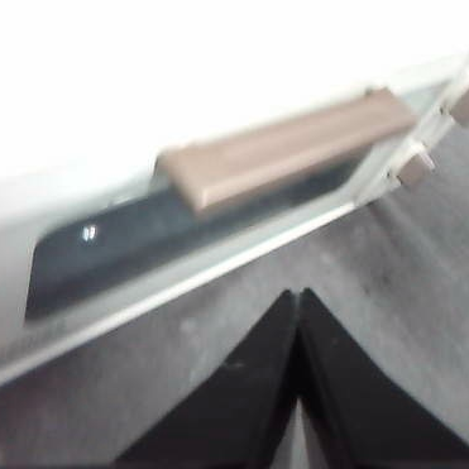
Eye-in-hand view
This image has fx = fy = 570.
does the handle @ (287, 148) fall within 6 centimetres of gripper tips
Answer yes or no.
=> no
